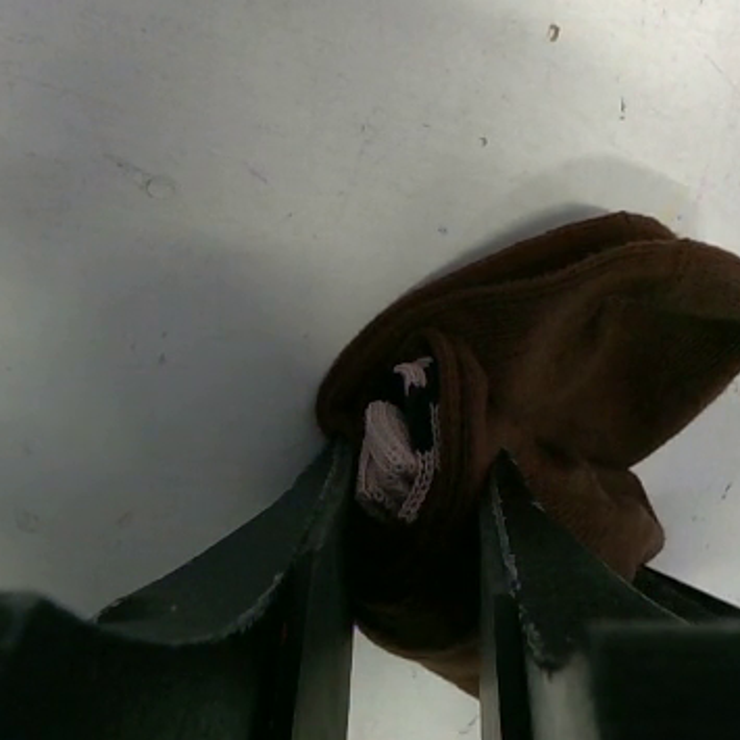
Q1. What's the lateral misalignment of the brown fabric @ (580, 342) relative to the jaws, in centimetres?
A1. right: 3.1 centimetres

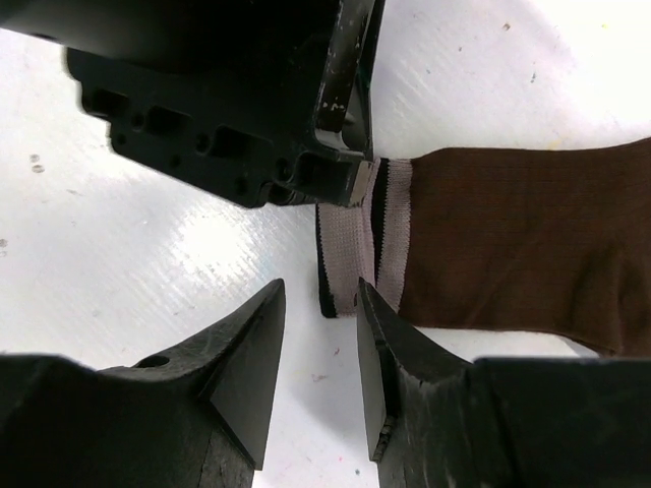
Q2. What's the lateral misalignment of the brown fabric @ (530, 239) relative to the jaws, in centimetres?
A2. right: 9.2 centimetres

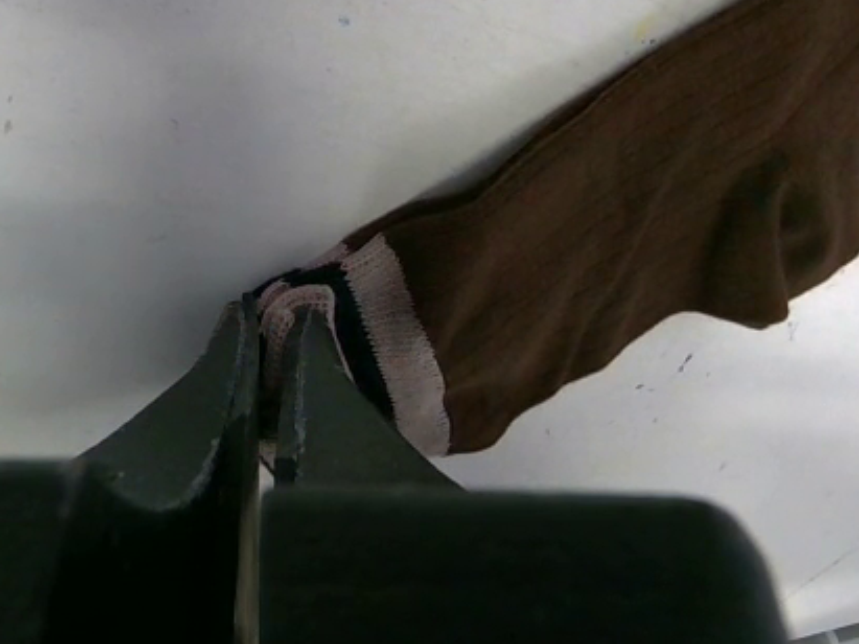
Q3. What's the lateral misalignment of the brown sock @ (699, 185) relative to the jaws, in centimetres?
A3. right: 9.1 centimetres

